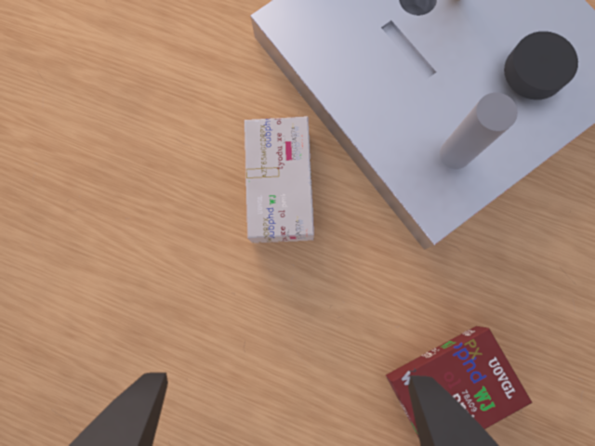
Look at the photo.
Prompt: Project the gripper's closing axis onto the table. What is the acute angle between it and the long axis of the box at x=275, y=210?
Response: 87°.

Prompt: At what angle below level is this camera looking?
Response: 80°.

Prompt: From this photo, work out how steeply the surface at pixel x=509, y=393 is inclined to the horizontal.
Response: 0°.

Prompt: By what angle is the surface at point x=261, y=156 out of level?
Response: 0°.

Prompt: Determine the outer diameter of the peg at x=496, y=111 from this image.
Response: 21 millimeters.

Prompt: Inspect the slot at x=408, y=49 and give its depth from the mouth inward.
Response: 4 millimeters.

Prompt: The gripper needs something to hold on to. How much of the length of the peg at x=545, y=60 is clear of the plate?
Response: 14 millimeters.

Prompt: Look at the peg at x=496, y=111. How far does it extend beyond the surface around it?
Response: 68 millimeters.

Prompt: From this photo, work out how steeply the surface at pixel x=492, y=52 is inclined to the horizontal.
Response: 0°.

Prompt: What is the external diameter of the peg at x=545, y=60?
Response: 42 millimeters.

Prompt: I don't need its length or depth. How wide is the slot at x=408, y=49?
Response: 9 millimeters.

